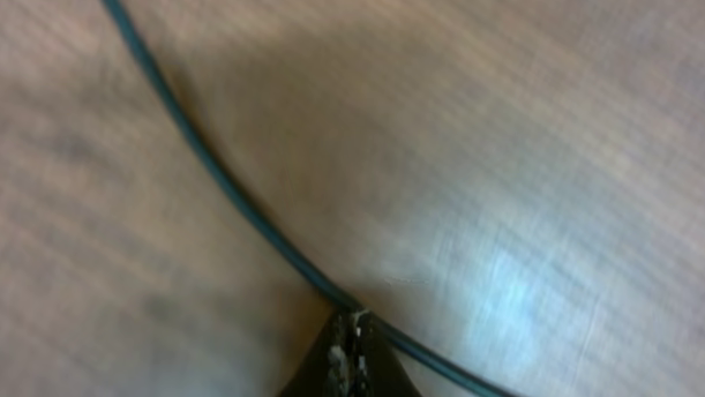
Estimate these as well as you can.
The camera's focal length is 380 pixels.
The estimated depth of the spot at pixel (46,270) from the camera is 3.8 inches.
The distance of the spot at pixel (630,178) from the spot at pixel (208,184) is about 4.3 inches.
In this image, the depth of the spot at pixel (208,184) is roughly 3.8 inches.
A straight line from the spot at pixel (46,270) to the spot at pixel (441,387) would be 4.1 inches long.
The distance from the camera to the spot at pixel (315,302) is 3.7 inches.
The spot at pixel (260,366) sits 3.7 inches from the camera.
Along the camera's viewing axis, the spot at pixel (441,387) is 3.6 inches out.
